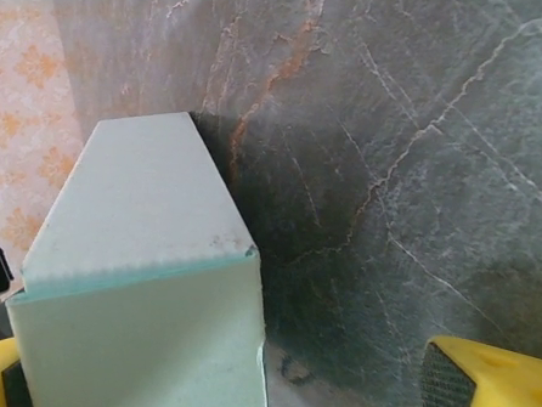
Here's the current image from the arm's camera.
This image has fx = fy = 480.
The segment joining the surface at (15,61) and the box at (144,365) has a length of 63.5 centimetres.
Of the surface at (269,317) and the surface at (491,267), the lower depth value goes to the surface at (491,267).
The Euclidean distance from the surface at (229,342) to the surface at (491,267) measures 5.1 centimetres.
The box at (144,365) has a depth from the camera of 8.5 centimetres.
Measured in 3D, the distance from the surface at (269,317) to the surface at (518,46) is 13.7 centimetres.
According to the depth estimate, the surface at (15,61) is 59.2 centimetres from the camera.
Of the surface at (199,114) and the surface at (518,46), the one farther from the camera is the surface at (199,114).
